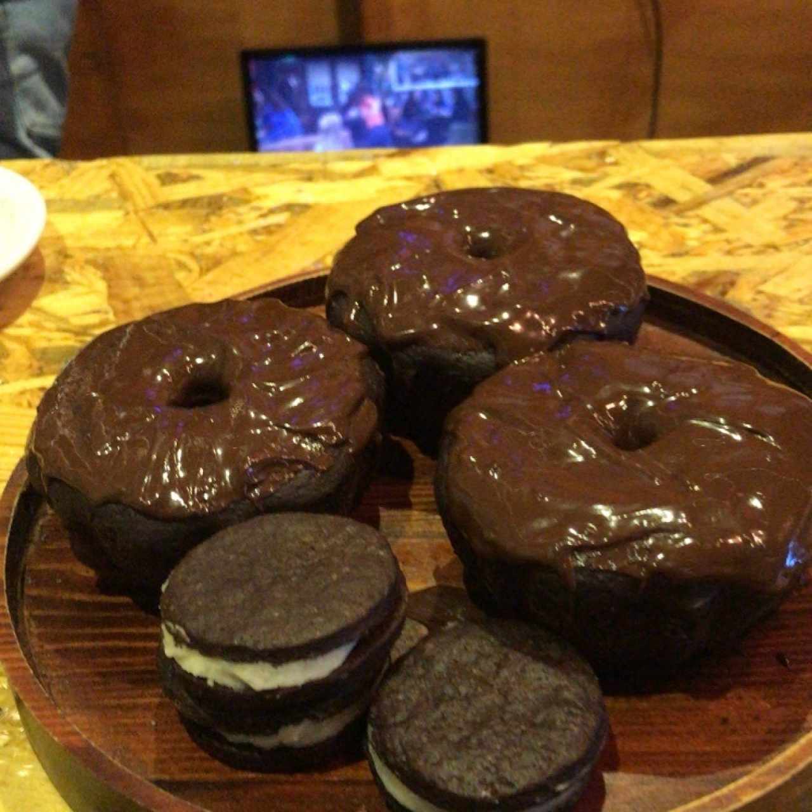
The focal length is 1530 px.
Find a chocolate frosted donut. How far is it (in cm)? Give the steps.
Pixel: (202, 431)
Endpoints: (34, 484), (377, 372)
Size in pixels = √((377 − 34)² + (484 − 372)²) = 361 px
Real size ≈ 8.9 cm
Depth = focal length × real size / size in pixels = 1530 × 8.9 / 361 = 37.7 cm
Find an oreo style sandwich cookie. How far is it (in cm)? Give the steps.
Pixel: (280, 637)
Endpoints: (214, 754), (346, 518)
Size in pixels = √((346 − 214)² + (754 − 518)²) = 270 px
Real size ≈ 5.9 cm
Depth = focal length × real size / size in pixels = 1530 × 5.9 / 270 = 33.4 cm
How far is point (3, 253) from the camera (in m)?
0.511
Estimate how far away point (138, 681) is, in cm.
36.6
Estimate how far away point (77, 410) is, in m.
0.385
